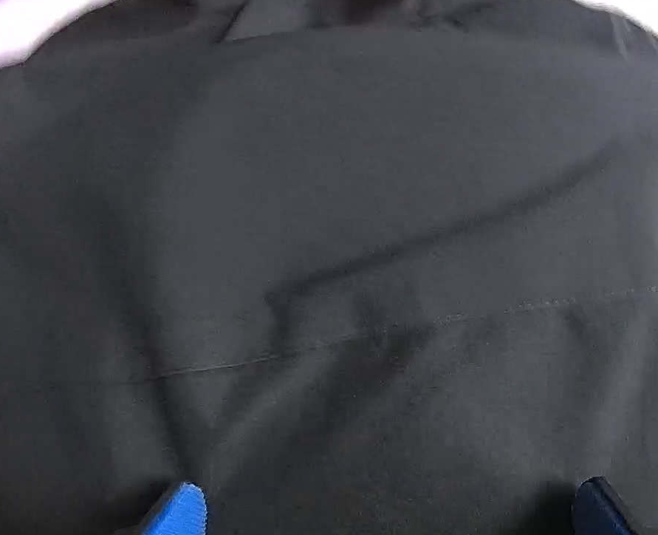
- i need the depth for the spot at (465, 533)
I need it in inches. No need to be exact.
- 4 in
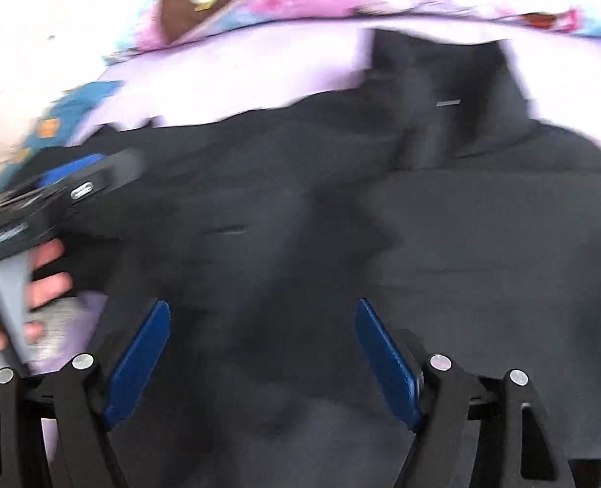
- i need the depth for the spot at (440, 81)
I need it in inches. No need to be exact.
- 11 in
